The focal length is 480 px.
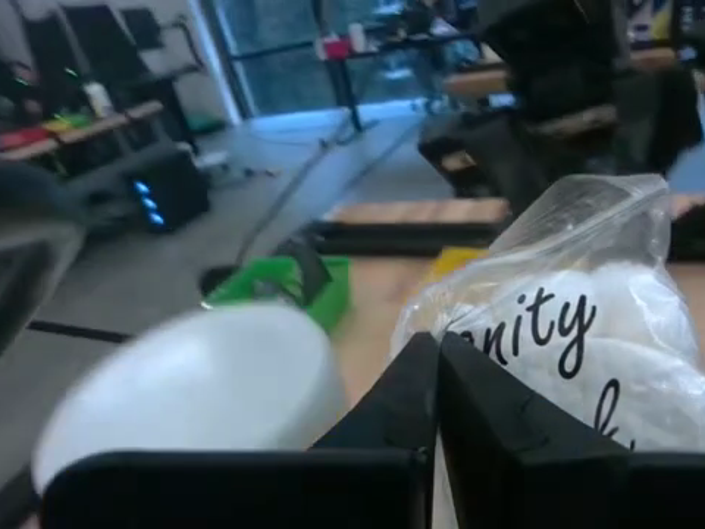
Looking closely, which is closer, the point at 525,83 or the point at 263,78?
the point at 525,83

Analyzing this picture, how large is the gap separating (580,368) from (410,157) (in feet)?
12.19

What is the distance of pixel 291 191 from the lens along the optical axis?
3751 mm

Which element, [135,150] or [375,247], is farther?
[135,150]

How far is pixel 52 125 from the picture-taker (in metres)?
3.27

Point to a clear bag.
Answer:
(588, 346)

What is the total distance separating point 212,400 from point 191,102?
5187 millimetres

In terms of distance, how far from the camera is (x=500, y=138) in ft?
0.83

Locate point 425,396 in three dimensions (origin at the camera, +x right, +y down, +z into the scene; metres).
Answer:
(0.011, 0.020, 0.071)

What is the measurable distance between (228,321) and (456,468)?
0.474 feet

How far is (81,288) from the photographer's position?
3.18 meters

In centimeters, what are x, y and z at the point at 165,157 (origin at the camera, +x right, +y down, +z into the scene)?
(-134.8, -77.3, 359.2)

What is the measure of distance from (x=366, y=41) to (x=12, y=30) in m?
2.45

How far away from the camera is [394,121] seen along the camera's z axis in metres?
4.75

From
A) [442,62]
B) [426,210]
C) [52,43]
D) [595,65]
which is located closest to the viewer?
[595,65]

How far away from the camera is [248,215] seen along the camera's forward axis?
11.712 feet

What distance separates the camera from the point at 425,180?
322.6cm

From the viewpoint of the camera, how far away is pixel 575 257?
0.13 m
